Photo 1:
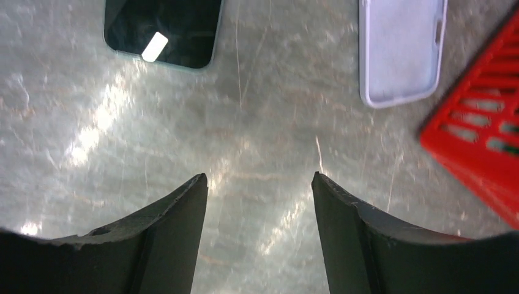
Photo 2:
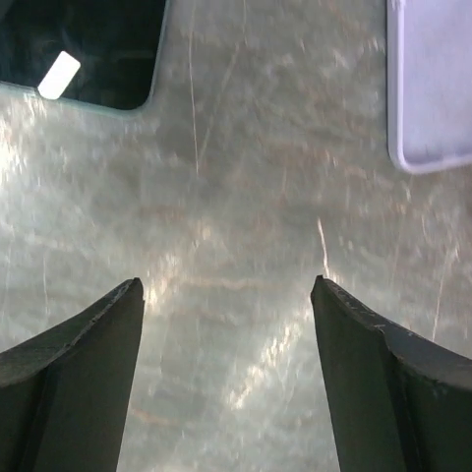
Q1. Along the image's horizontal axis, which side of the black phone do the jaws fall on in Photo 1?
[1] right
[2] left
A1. [1] right

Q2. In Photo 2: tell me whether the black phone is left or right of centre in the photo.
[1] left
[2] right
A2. [1] left

